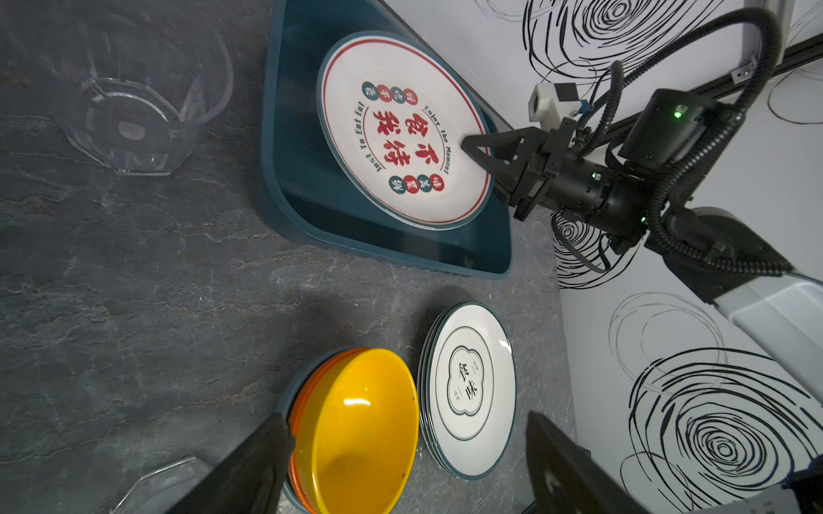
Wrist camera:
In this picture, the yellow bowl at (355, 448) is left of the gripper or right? Left
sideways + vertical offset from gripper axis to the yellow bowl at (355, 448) Left: 4.3 centimetres and down: 15.9 centimetres
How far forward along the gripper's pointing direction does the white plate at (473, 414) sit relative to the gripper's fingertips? Around 20.3 centimetres
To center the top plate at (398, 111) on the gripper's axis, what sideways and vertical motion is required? Left: 0.5 centimetres and up: 8.4 centimetres
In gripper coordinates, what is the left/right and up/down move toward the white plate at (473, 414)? Right: 9.3 centimetres and down: 26.6 centimetres
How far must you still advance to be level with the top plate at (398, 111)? Around 27.4 centimetres
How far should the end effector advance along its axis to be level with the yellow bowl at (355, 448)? Around 9.4 centimetres
